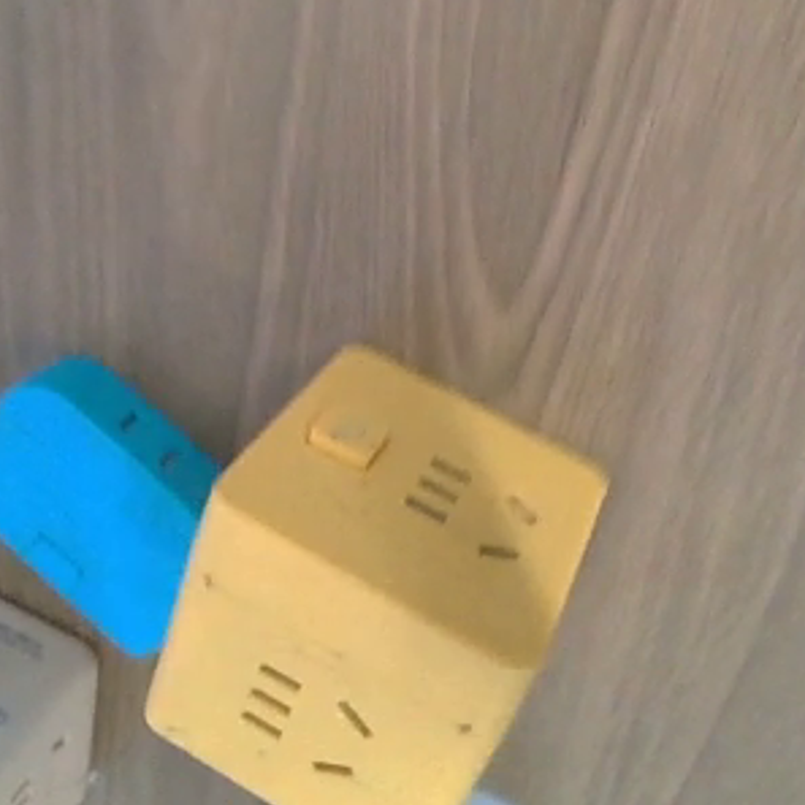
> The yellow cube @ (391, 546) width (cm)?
5.7 cm.
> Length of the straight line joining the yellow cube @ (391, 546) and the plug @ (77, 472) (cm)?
9.8 cm.
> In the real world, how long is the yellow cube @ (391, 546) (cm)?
8.1 cm.
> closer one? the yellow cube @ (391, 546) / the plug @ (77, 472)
The yellow cube.
